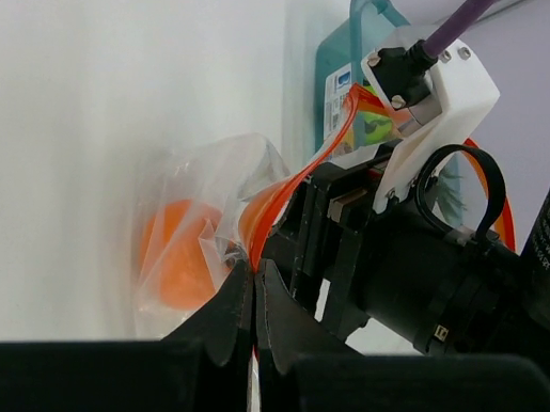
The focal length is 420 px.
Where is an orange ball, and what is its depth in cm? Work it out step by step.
Location: (172, 259)
Opposite edges: (174, 308), (183, 199)
Apparent size = sqrt((183 - 174)^2 + (308 - 199)^2) = 109 px
Actual size: about 9.1 cm
Distance = focal length * actual size / apparent size = 420 * 9.1 / 109 = 35.1 cm
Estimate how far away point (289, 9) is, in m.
0.533
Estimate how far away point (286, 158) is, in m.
0.474
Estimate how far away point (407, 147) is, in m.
0.170
